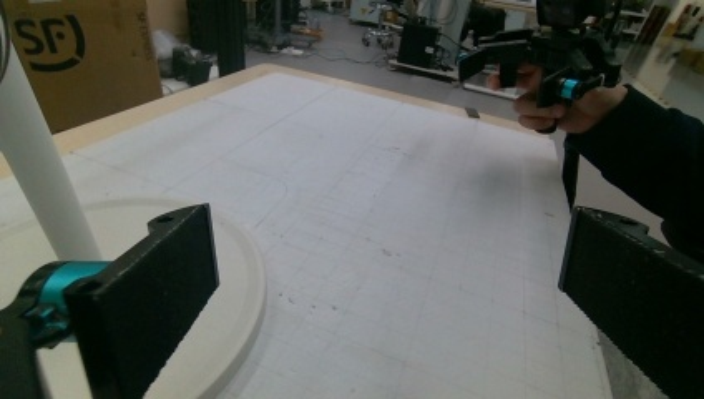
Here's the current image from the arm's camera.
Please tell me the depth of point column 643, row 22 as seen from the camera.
approx. 435.8 centimeters
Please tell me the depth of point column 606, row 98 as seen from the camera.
approx. 36.9 centimeters
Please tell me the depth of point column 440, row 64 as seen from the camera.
approx. 323.7 centimeters
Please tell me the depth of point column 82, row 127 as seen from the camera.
approx. 41.7 centimeters
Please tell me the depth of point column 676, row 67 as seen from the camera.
approx. 410.3 centimeters
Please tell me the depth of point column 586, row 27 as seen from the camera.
approx. 34.4 centimeters
